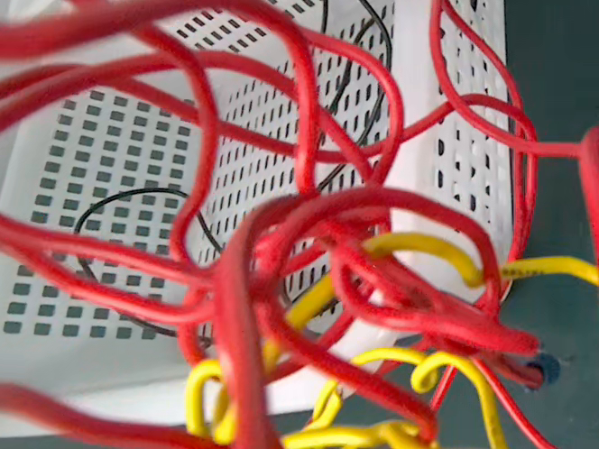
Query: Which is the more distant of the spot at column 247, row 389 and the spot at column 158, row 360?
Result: the spot at column 158, row 360
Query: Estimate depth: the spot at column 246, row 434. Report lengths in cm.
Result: about 8.1 centimeters
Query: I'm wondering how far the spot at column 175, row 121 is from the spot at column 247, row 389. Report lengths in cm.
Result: about 42.4 centimeters
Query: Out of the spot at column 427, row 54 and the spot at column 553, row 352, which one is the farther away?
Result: the spot at column 553, row 352
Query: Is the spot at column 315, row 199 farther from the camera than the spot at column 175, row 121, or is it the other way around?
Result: the spot at column 175, row 121
